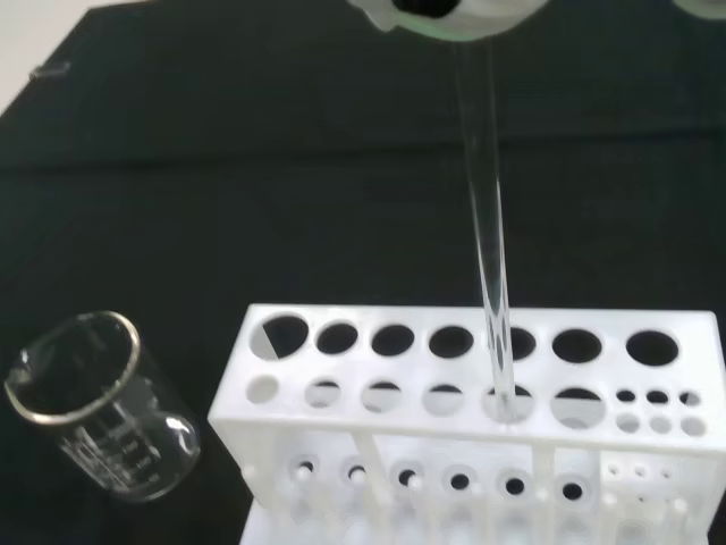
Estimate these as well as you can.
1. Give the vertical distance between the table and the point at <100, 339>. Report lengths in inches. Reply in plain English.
Its height is 3 in.
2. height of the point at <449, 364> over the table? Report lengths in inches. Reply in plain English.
Its height is 3 in.
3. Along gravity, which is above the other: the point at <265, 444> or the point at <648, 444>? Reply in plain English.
It's the point at <648, 444>.
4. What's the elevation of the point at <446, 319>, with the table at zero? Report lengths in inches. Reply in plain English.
Its height is 3 in.
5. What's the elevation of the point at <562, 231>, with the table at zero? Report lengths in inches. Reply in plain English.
It's 0 in up.
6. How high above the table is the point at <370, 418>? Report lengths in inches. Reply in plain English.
It's 3 in up.
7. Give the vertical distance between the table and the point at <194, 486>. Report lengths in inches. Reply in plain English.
Its height is 0 in.
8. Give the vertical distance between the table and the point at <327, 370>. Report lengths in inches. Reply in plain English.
It's 3 in up.
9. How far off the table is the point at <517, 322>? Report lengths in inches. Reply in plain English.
Its height is 3 in.
